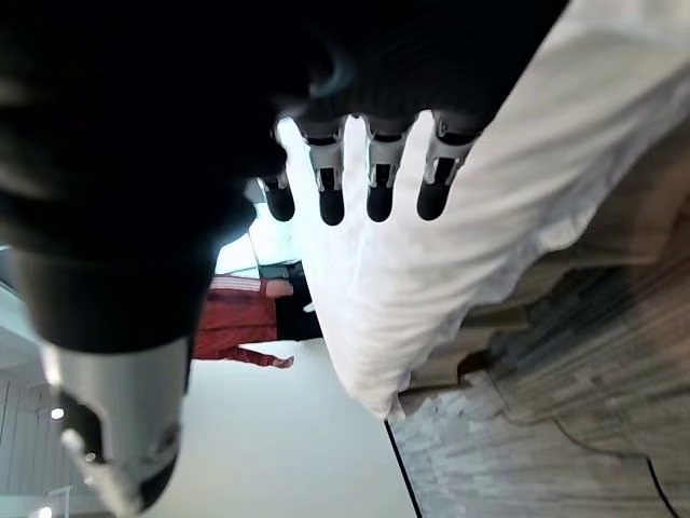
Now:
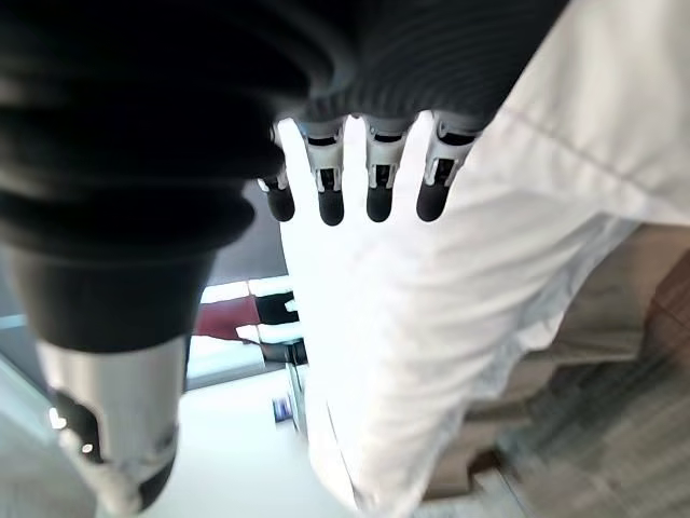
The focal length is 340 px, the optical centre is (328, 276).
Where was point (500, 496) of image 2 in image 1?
[484, 390]
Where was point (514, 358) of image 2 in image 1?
[528, 261]
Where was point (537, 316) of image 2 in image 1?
[565, 212]
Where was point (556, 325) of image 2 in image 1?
[586, 220]
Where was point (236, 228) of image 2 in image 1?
on the gripper
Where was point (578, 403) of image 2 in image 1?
[574, 308]
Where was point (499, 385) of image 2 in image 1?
[506, 289]
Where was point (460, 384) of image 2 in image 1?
[465, 289]
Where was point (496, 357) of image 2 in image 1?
[509, 260]
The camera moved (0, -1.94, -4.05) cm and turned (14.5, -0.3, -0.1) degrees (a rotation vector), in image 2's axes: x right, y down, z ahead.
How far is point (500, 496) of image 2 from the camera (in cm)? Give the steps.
Same point in image 1: (484, 390)
Lens distortion: small
Corrected for the turn = (484, 390) rotated by (-14.5, 0.3, 0.1) degrees = (507, 498)
Disparity in x = 507 − 500 = 7 px, too small to triangulate
Depth by eye ≈ 111.2 cm
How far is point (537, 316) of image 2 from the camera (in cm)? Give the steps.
Same point in image 1: (565, 212)
Lens distortion: small
Corrected for the turn = (565, 212) rotated by (-14.5, 0.3, 0.1) degrees = (564, 299)
Disparity in x = 564 − 537 = 27 px
Pixels from centre = 564 − 328 = 236 px
Depth = (focal length × move right − pixels from centre × move ahead) / disparity = (340 × 0 − 236 × (-4.05)) / 27 = (0 − (-955.8)) / 27 = 955.8 / 27 = 35.4 cm
